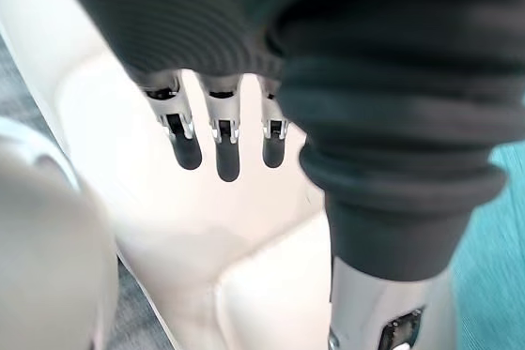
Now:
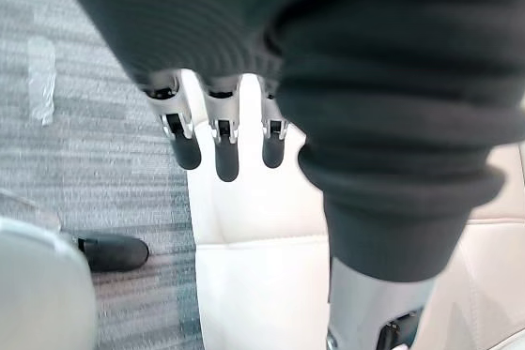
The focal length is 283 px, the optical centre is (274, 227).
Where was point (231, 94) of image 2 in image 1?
on the gripper
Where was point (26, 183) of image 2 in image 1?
out of view
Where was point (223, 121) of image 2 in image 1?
on the gripper
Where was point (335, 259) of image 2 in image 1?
on the gripper
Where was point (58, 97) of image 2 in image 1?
out of view
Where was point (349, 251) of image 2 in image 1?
on the gripper
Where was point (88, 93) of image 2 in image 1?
out of view
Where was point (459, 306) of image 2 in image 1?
hidden
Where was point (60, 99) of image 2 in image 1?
out of view
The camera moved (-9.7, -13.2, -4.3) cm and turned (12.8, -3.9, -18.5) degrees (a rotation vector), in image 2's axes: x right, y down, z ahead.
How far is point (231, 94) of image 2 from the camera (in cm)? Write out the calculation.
Same point in image 1: it moves with the camera, so can't triangulate
Depth by eye ≈ 13.2 cm
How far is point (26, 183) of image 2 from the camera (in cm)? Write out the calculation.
Same point in image 1: out of view, so can't triangulate
Depth by eye ≈ 50.4 cm
